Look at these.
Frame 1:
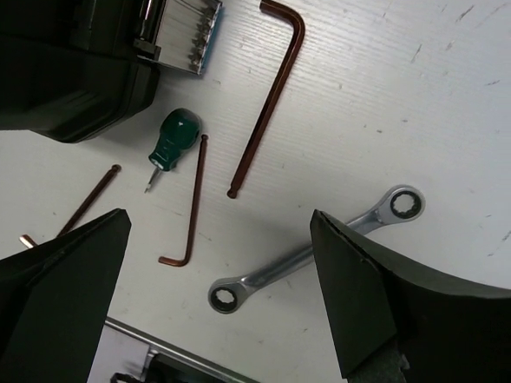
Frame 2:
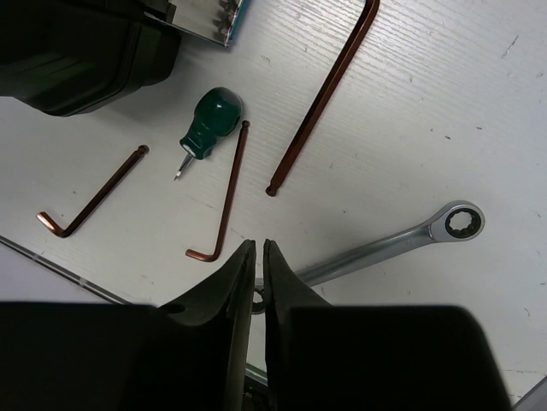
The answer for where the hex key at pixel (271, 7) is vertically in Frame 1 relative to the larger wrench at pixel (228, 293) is up.
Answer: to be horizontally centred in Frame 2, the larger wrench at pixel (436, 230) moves left.
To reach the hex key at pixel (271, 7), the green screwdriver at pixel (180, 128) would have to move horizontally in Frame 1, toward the right.
